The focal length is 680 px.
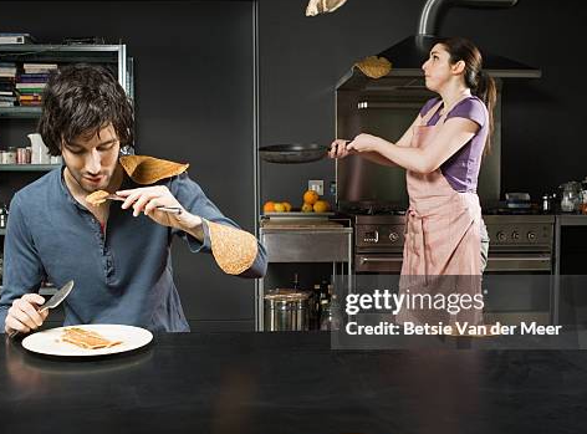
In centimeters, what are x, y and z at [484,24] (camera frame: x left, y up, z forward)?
(-126, 128, 459)

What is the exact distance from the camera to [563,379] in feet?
3.98

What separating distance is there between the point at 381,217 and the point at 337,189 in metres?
0.75

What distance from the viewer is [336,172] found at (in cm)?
460

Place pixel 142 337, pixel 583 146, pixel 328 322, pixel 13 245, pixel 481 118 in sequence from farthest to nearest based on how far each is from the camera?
pixel 583 146 > pixel 328 322 > pixel 481 118 > pixel 13 245 > pixel 142 337

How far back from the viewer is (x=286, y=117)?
14.7 feet

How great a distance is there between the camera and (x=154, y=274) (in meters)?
1.93

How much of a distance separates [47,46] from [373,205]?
2.37m

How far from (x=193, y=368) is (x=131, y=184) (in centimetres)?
85

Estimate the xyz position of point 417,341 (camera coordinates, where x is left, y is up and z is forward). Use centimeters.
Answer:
(-31, -31, 171)

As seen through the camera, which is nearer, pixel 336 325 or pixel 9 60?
pixel 336 325

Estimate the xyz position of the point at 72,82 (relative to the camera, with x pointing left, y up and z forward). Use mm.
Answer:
(589, 359, 1802)

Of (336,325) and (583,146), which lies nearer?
(336,325)

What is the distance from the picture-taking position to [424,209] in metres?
3.55

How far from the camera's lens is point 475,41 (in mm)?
4573

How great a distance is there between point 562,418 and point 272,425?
42 centimetres

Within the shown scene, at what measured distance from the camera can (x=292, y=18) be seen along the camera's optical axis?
442 centimetres

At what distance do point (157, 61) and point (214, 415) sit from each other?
4441mm

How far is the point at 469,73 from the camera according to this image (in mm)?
3524

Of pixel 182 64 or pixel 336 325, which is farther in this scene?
pixel 182 64

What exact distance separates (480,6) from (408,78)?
0.65 metres

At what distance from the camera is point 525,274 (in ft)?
13.3

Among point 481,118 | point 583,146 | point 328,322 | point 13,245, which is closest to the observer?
point 13,245
